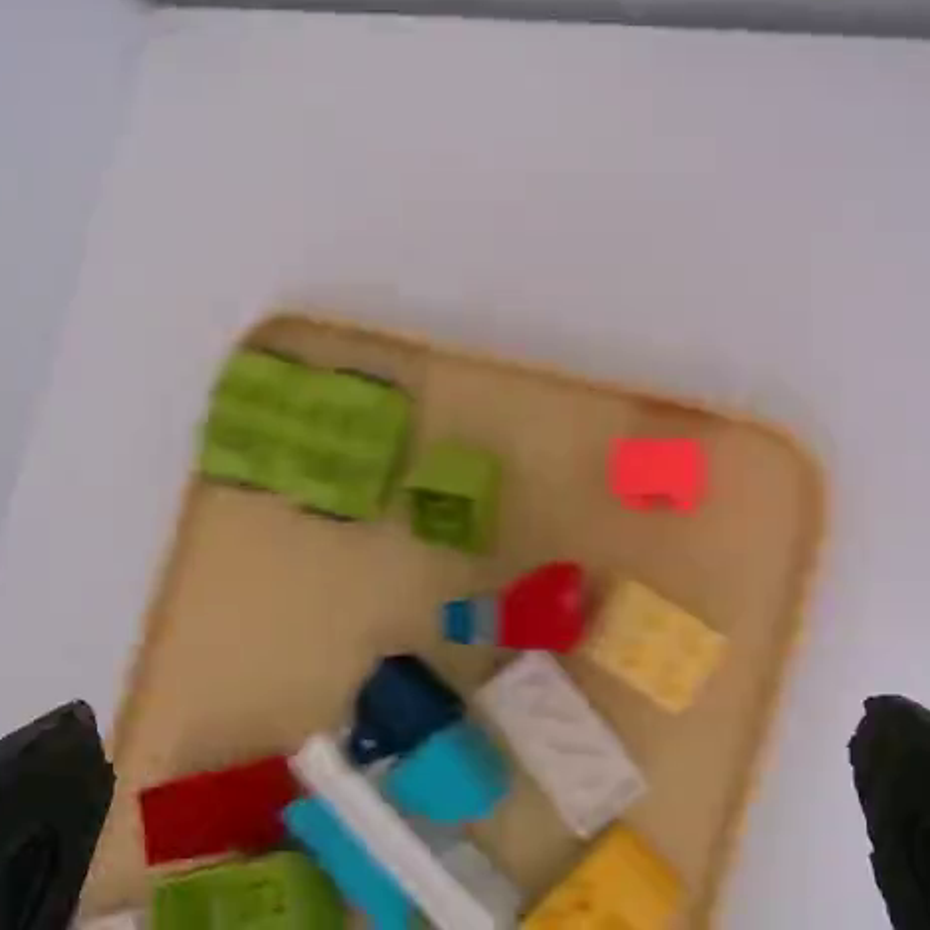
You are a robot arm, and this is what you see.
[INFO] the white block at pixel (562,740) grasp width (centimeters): 4
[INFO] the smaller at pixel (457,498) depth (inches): 12
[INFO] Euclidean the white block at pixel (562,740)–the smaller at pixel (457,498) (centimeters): 10
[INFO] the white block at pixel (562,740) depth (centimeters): 29
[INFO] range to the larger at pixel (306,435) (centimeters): 33
